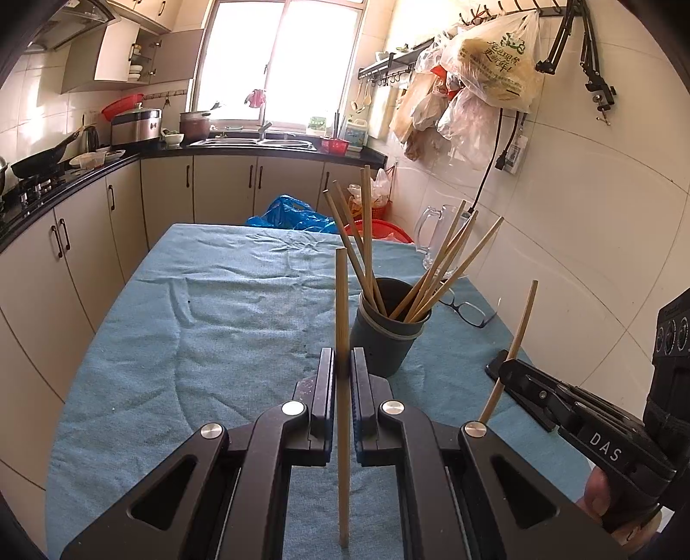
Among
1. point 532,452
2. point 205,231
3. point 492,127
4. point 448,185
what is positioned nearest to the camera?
point 532,452

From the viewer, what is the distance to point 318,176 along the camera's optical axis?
1373mm

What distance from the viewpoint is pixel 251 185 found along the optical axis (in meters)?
1.313

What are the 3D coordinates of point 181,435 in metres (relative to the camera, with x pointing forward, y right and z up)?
(0.193, -0.158, -0.145)

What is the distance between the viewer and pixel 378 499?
0.187m

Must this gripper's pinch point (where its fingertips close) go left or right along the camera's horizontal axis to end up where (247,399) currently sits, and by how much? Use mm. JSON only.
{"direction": "left", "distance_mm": 101}

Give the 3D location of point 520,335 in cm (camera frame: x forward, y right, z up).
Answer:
(15.7, 12.6, -3.4)

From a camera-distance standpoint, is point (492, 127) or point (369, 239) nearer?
point (369, 239)

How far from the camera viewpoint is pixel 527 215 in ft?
1.757

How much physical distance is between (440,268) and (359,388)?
235mm

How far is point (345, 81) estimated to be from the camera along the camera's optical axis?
150.2 cm

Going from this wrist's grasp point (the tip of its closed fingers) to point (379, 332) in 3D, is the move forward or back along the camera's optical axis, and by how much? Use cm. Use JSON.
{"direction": "forward", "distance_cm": 14.0}

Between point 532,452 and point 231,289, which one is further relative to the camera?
point 231,289

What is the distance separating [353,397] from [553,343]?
1.985ft

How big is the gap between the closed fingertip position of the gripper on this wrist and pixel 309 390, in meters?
0.040

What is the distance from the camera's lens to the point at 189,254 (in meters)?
0.437

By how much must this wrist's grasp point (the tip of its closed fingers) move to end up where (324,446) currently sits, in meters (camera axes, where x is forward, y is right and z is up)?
(-0.061, -0.005, -0.013)

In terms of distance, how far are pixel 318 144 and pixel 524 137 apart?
128.3cm

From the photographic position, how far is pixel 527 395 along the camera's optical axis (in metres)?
0.127

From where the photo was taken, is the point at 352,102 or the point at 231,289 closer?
the point at 231,289

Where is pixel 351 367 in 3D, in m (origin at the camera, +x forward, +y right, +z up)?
(0.108, 0.004, -0.034)

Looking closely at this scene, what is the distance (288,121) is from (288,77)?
35.7cm

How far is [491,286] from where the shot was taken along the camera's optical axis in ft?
2.190

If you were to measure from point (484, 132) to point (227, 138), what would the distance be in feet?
5.096

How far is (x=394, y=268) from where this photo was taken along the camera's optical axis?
55.4cm

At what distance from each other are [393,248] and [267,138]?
1.443m

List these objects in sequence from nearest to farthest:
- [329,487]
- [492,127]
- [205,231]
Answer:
1. [329,487]
2. [205,231]
3. [492,127]
